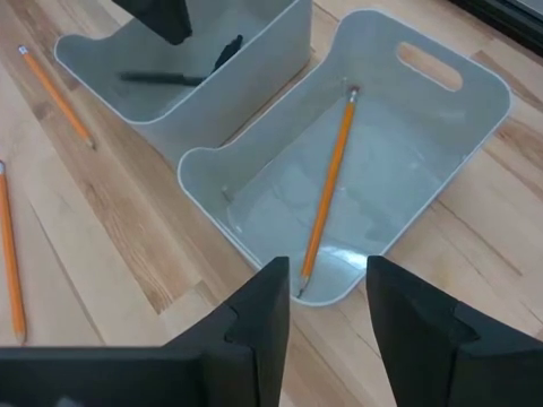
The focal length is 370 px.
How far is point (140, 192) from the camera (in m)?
0.33
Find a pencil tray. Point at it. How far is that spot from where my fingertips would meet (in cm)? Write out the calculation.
Where the fingertips would meet: at (328, 269), depth: about 10.9 cm
Pencil tray: at (184, 118), depth: about 27.2 cm
Ahead = object depth - fingertip depth = 27.2 - 10.9 = 16.3 cm
Right of the fingertips: about -9.0 cm
Down from the fingertips: about -8.4 cm
Total distance = sqrt(ahead^2 + right^2 + down^2) = sqrt(16.3^2 + (-9.0)^2 + (-8.4)^2) = 20.4 cm
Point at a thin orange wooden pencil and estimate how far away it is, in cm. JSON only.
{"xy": [39, 72], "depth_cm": 40.1}
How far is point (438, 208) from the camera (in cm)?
29.1
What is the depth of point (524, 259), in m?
0.27
